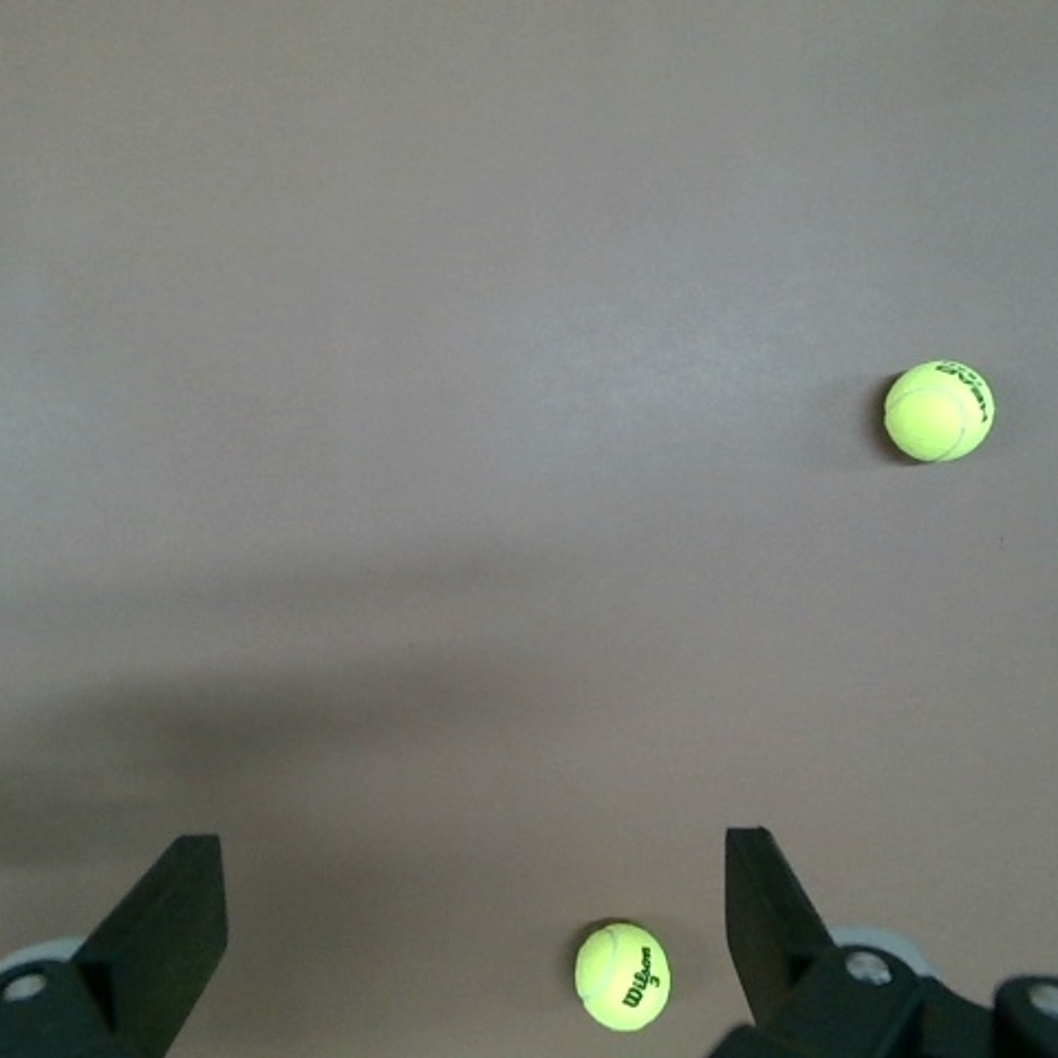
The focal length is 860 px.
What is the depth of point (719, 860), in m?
0.641
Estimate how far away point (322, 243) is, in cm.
59.1
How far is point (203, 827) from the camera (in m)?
0.639
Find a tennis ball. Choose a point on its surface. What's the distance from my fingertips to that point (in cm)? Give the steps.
Where the fingertips would meet: pixel (476, 842), depth ~ 16.4 cm
Tennis ball: pixel (940, 406), depth ~ 55.0 cm
Forward = object depth - fingertip depth = 55.0 - 16.4 = 38.6 cm
Right of the fingertips ~ 27.5 cm
Down from the fingertips ~ -14.1 cm
Straight-line distance = sqrt(forward**2 + right**2 + down**2) = sqrt(38.6**2 + 27.5**2 + (-14.1)**2) = 49.4 cm
